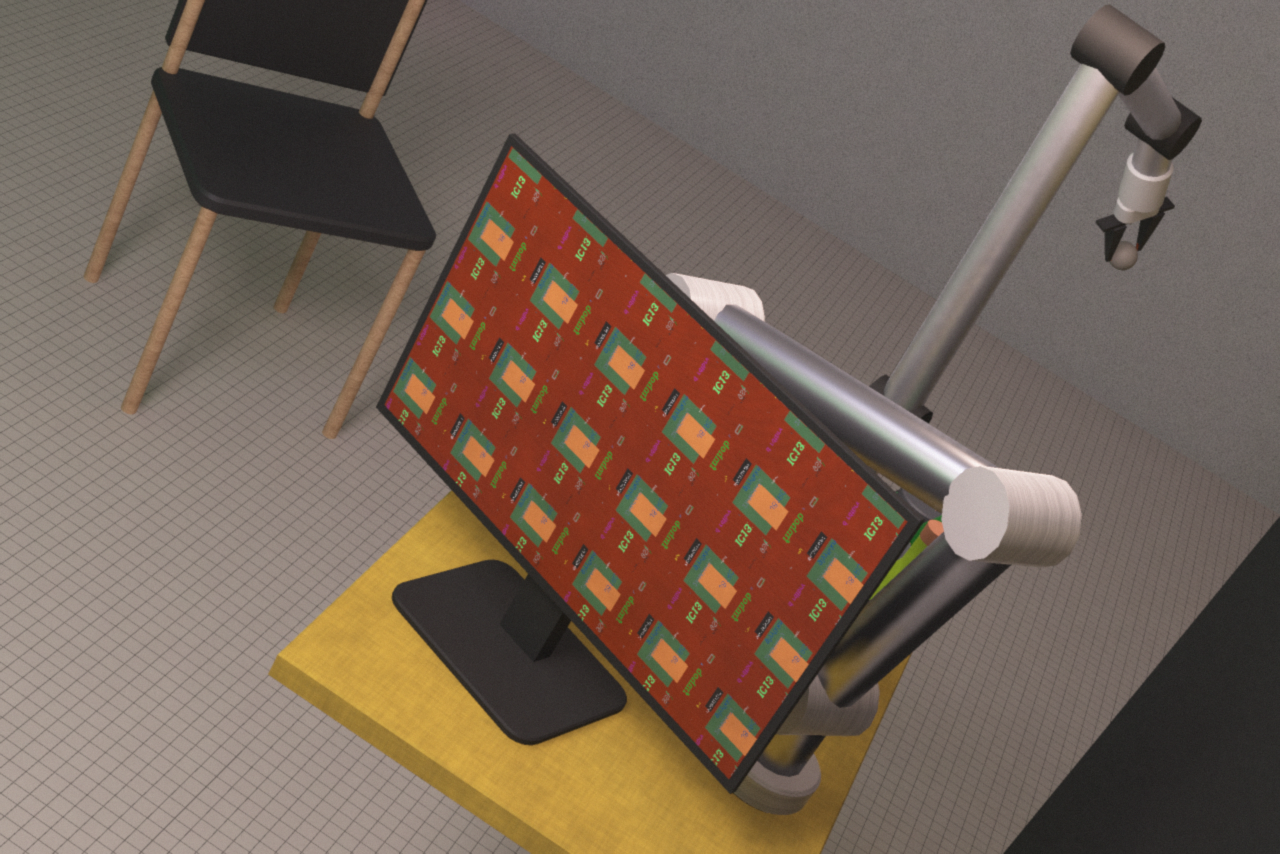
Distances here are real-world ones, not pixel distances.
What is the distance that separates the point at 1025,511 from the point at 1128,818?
26.41 inches

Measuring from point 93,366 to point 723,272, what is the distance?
6.250ft

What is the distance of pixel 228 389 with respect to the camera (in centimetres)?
352.6

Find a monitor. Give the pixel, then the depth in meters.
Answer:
(625, 488), 1.792 meters

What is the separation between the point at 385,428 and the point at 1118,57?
1.990 m

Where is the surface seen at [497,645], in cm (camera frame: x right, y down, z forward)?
(-14.0, 21.5, 190.6)

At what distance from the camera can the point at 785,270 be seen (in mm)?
5056

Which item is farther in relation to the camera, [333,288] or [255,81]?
[255,81]

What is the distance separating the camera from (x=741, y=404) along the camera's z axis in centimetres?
169.5

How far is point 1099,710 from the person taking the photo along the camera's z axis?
403.6 centimetres

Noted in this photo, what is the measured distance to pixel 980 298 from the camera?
7.048ft

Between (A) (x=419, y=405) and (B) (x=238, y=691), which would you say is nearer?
(A) (x=419, y=405)

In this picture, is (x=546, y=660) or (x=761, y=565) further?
(x=546, y=660)

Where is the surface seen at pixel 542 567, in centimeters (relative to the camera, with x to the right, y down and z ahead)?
(-9.4, 13.6, 187.2)

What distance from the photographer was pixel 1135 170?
2492 mm

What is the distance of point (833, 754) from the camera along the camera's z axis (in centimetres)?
203.5

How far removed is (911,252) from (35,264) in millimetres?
2579

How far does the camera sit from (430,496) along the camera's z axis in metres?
3.551
